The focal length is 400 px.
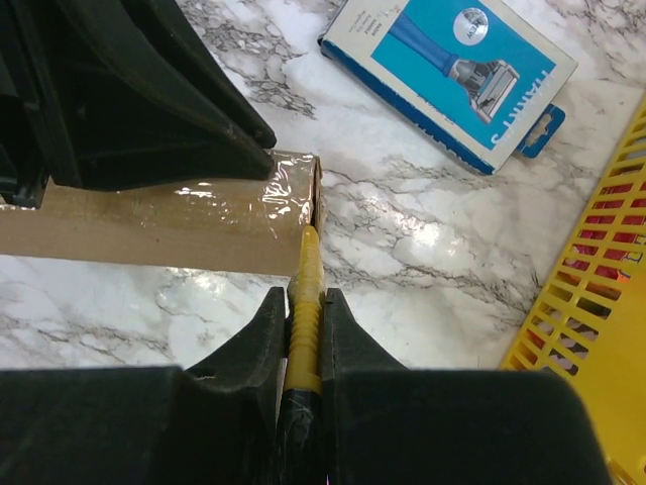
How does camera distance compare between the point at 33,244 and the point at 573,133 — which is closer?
the point at 33,244

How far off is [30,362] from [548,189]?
0.53 metres

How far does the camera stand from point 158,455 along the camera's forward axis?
0.108 feet

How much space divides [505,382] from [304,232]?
152 millimetres

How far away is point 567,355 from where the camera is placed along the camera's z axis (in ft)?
1.00

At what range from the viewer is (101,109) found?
0.441ft

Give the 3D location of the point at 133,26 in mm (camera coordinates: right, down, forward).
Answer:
(-55, -62, 112)

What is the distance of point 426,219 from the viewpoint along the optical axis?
37.9 centimetres

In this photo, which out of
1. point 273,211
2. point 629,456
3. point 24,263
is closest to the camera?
point 273,211

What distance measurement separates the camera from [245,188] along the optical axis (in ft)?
0.61

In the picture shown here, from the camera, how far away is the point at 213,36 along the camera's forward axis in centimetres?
35.3

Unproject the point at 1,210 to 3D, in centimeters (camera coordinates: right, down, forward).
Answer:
(-14.8, -1.5, 17.8)

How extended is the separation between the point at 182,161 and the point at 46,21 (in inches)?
2.93

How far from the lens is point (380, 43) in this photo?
33.1cm

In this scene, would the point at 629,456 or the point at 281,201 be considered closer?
the point at 281,201

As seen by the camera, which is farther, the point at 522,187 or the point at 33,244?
the point at 522,187

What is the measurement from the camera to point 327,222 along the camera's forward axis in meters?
0.38

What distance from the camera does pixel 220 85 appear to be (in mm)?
159

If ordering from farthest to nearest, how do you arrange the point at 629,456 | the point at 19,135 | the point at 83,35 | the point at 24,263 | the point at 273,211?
the point at 24,263, the point at 629,456, the point at 273,211, the point at 19,135, the point at 83,35

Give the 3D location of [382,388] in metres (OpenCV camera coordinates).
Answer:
(0.005, 0.013, 0.037)

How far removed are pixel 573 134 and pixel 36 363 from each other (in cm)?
56.6

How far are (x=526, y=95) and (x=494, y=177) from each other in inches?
2.98

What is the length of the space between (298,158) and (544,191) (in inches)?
11.53
